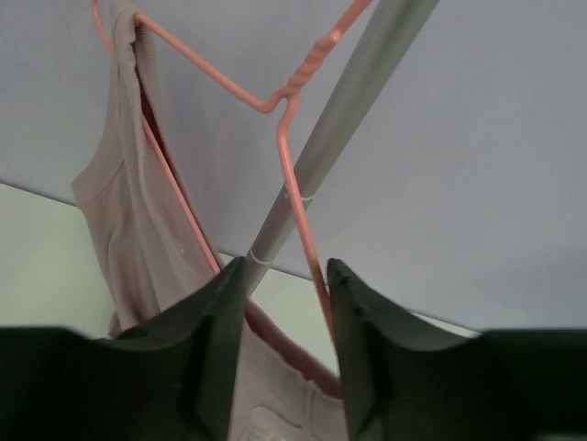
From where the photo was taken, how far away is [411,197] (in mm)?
415

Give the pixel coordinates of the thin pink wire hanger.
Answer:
(215, 77)

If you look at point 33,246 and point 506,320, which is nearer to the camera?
point 33,246

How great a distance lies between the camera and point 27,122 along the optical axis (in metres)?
0.410

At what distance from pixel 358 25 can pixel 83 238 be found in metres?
0.463

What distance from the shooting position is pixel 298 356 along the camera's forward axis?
19.0 cm

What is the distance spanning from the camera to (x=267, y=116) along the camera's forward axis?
13.79 inches

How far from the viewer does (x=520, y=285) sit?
532 mm

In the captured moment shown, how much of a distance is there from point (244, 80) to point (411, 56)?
0.144m

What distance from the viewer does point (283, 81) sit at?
0.317m

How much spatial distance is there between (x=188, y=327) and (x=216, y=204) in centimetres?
41.3

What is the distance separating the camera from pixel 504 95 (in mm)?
299

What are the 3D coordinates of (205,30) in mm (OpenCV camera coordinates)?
(-74, -159, 293)

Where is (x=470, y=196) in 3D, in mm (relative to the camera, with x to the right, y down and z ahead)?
(198, -31, 399)

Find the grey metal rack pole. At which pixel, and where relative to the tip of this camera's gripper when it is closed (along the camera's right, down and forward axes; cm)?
(358, 102), offset (3.1, -7.5, 1.6)

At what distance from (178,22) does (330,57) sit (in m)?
0.128

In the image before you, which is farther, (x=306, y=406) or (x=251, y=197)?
(x=251, y=197)

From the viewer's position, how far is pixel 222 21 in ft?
0.933

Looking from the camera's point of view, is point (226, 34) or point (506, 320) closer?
point (226, 34)
